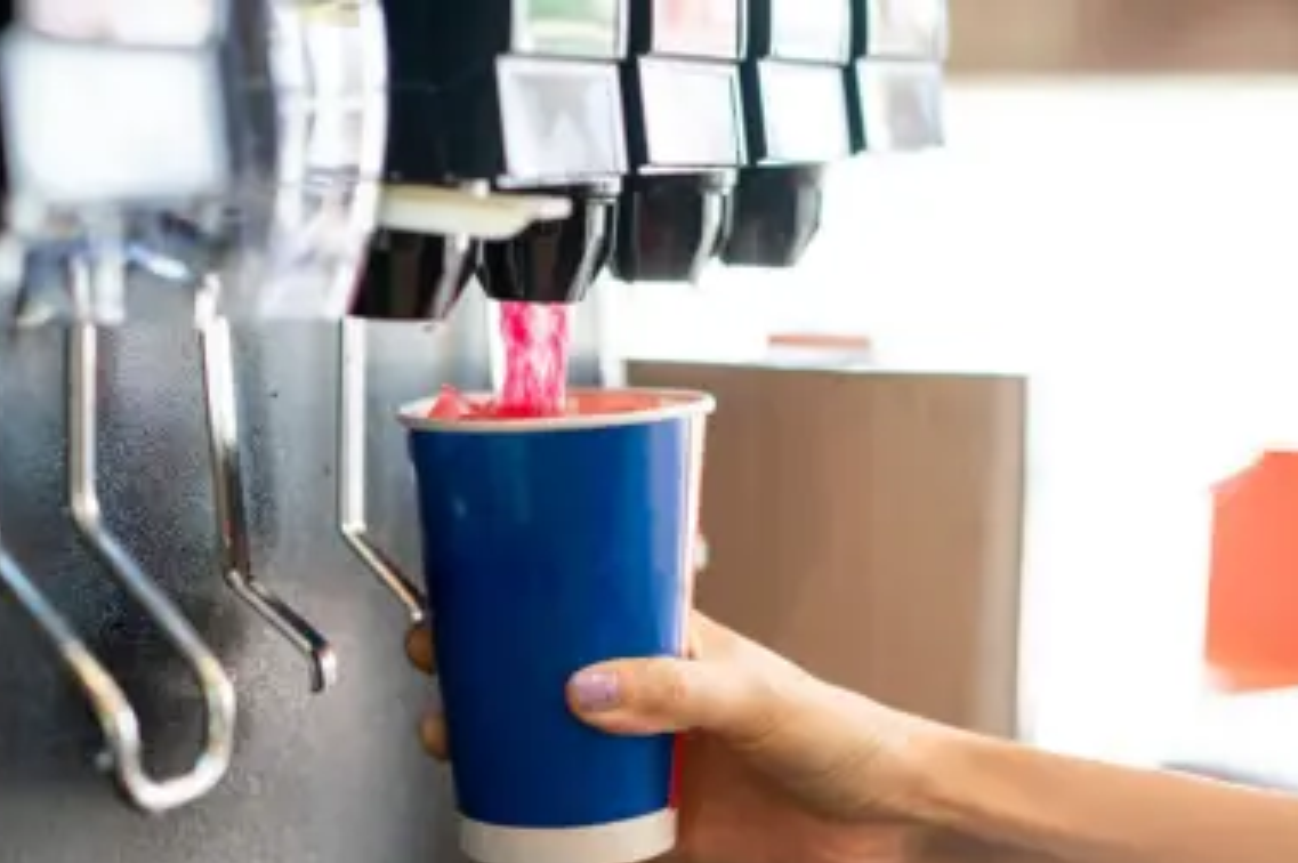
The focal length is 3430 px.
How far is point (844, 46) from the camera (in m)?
1.024
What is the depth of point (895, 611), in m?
1.253
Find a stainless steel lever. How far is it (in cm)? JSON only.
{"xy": [97, 535], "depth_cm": 89.4}
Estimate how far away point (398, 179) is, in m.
0.855
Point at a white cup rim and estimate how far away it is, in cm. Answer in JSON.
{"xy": [573, 422], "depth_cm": 93.2}
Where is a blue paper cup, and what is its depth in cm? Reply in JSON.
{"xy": [556, 614], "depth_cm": 94.9}
